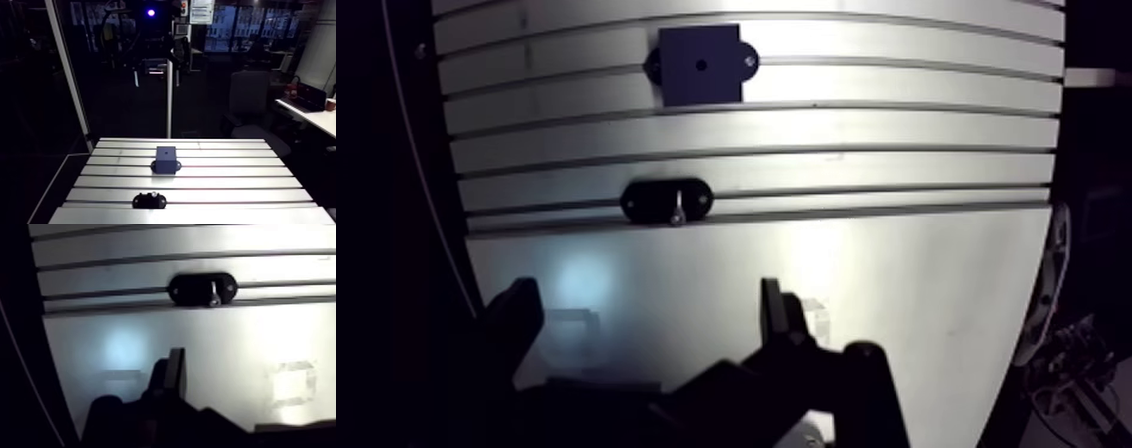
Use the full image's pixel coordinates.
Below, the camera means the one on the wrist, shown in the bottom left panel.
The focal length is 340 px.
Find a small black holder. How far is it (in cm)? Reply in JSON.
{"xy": [189, 286], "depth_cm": 50.6}
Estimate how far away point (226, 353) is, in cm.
55.6
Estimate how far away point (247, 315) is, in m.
0.530
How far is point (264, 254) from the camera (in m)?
0.506
